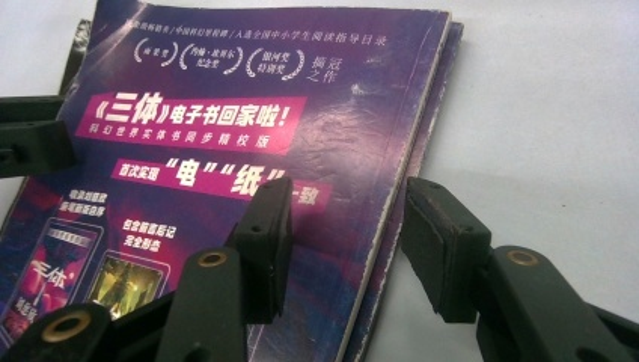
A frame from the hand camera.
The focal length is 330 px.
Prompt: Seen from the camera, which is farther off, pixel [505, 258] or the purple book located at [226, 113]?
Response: The purple book located at [226, 113], by depth.

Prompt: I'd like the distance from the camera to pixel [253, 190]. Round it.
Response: The camera is 12 centimeters from pixel [253, 190].

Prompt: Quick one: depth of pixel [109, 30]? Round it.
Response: It's about 18 centimeters away.

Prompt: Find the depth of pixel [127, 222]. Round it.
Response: The camera is 14 centimeters from pixel [127, 222].

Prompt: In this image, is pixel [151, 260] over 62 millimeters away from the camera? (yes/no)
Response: yes

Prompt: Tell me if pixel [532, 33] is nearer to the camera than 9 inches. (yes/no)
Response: yes

